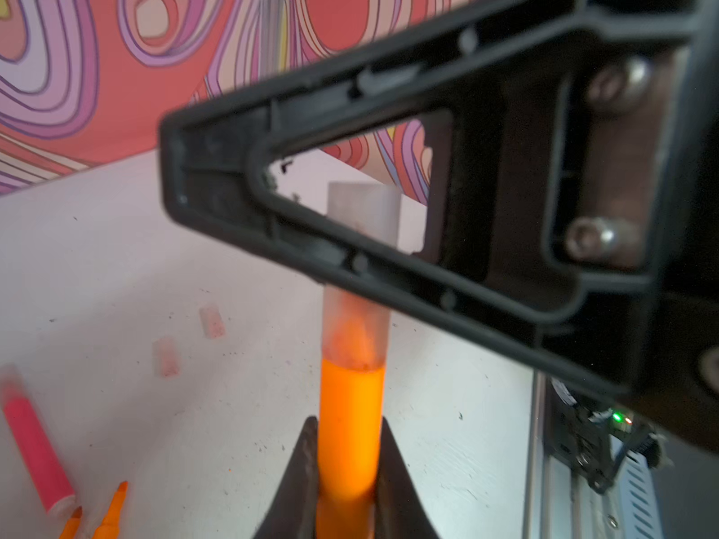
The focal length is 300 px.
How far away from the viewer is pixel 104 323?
11.92 inches

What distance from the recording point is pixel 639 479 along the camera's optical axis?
1.171ft

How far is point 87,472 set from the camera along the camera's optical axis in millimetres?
226

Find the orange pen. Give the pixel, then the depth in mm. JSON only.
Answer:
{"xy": [349, 410], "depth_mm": 70}

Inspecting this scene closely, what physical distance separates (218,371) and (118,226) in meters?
0.254

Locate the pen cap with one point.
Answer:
[355, 326]

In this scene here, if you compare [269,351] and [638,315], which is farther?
[269,351]

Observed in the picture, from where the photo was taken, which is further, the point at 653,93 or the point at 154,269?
the point at 154,269

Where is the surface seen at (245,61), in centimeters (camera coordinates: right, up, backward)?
(-26.1, 43.9, -66.0)

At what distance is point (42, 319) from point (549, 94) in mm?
432

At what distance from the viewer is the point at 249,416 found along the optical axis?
0.937 ft

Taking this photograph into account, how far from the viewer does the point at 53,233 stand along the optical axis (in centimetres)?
35.6

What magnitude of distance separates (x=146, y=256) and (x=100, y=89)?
0.965ft

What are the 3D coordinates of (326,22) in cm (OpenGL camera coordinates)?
(-7.1, 47.9, -61.5)

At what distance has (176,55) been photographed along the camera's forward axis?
0.524 m

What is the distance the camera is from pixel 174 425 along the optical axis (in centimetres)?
26.3

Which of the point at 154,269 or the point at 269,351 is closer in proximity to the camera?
the point at 269,351

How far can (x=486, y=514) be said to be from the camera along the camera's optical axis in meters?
0.292

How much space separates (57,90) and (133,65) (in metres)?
0.119
